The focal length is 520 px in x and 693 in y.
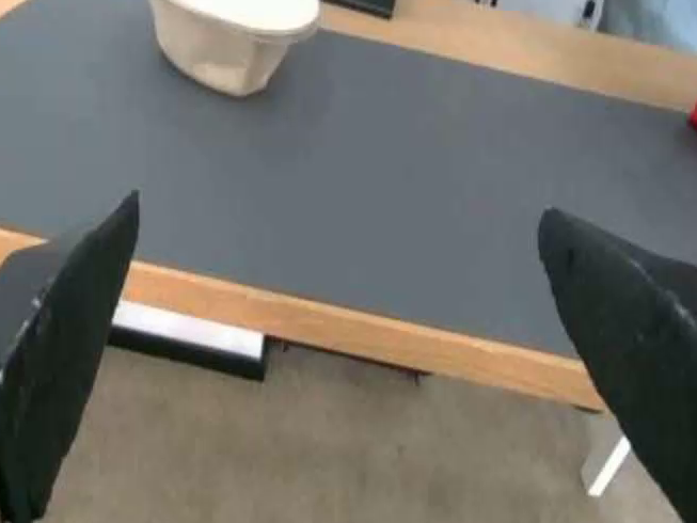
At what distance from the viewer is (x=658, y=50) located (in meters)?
0.86

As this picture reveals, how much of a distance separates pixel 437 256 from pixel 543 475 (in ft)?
3.50

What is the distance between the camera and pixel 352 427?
1237 millimetres

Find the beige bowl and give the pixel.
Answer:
[230,16]

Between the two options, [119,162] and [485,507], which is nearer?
[119,162]

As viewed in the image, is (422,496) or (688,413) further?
(422,496)

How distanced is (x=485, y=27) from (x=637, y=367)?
0.73 meters

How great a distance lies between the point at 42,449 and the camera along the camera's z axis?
3.36 inches

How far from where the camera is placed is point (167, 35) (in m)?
0.43

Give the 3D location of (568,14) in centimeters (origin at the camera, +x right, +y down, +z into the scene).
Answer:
(123.3, -105.3, 301.7)

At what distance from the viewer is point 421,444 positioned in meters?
1.25

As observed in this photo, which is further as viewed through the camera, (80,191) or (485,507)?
(485,507)

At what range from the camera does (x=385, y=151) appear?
0.45 metres

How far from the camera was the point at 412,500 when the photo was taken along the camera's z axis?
114.7 cm

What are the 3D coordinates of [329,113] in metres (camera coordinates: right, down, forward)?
(-0.019, -0.102, 0.472)

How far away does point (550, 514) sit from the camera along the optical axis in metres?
1.21

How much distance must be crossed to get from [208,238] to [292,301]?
66 millimetres

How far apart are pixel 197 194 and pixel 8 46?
0.24 m
